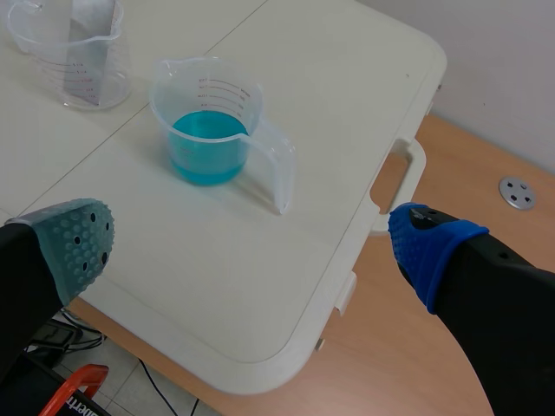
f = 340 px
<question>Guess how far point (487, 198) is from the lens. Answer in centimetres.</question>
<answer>The depth is 69.9 centimetres.</answer>
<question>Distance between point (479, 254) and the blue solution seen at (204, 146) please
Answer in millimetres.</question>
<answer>Estimated: 229 millimetres.</answer>
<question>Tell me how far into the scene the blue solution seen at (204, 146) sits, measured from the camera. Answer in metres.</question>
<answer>Around 0.272 metres.</answer>
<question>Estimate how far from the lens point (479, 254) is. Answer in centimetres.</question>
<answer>Its depth is about 7.8 centimetres.</answer>
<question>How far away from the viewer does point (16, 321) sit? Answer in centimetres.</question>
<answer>It's roughly 7.5 centimetres from the lens.</answer>
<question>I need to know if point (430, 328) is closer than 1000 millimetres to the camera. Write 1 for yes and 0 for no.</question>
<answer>1</answer>
